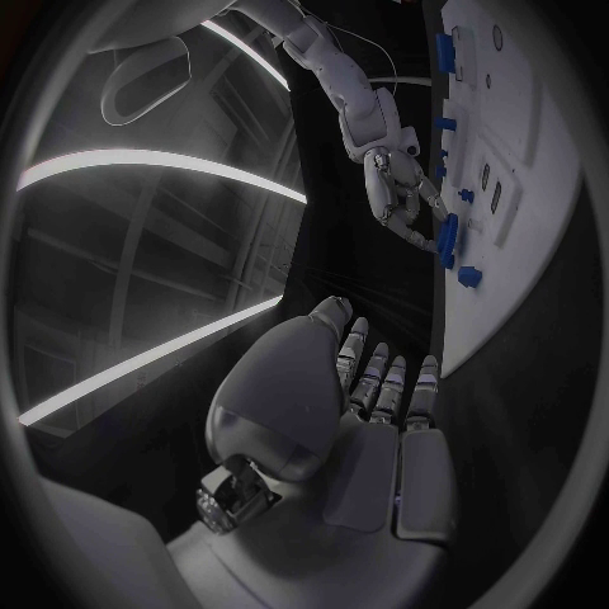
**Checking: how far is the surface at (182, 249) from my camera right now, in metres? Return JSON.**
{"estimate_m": 1.72}

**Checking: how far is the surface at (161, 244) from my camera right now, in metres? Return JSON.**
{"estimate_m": 1.50}

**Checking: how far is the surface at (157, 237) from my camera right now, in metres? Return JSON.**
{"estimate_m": 1.45}

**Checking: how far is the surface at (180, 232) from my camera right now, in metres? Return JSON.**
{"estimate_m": 1.66}

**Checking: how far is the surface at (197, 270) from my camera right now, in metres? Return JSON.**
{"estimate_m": 1.96}

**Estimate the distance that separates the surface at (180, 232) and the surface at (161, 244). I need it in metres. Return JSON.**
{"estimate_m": 0.25}

